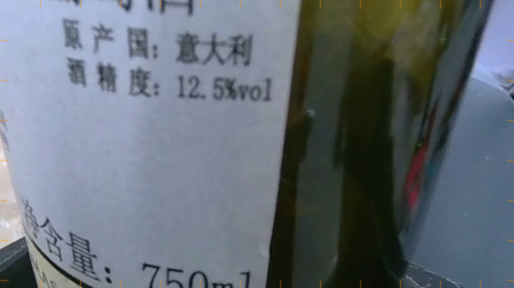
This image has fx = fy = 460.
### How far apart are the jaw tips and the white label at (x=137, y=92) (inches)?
4.0

